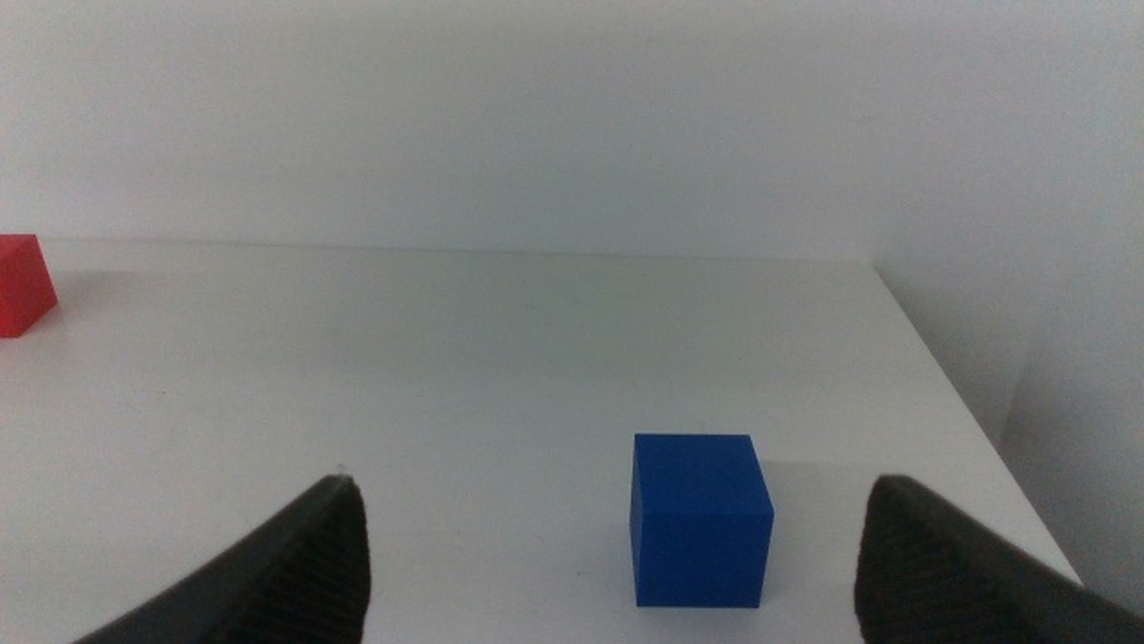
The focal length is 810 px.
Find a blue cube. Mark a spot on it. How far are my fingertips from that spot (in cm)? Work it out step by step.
Where the fingertips would meet: at (610, 544), depth ≈ 11.9 cm
Blue cube: at (699, 517), depth ≈ 30.3 cm
Forward = object depth - fingertip depth = 30.3 - 11.9 = 18.4 cm
Right of the fingertips ≈ 4.5 cm
Down from the fingertips ≈ 4.0 cm
Straight-line distance = √(forward² + right² + down²) = √(18.4² + 4.5² + 4.0²) = 19.4 cm
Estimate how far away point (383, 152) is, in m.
0.613
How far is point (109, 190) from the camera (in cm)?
63.8
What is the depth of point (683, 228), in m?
0.632
